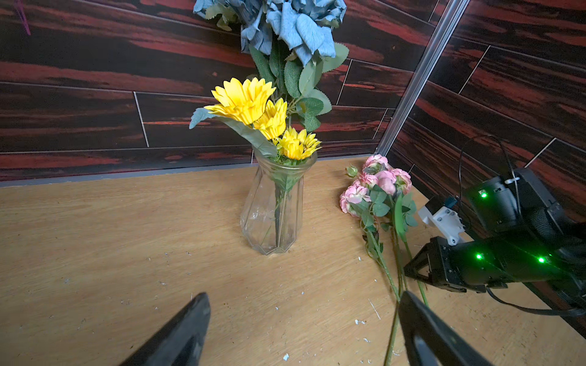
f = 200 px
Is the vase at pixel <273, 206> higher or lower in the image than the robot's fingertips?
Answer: In the image, the vase at pixel <273, 206> appears higher than the robot's fingertips.
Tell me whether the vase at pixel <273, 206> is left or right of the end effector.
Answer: Left, that's it.
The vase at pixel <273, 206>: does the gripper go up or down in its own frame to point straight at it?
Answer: Shift down.
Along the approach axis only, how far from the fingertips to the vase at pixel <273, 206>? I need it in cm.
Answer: About 19.7 cm along the axis.
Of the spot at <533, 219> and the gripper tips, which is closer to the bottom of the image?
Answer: The gripper tips are closer to the bottom edge than the spot at <533, 219>.
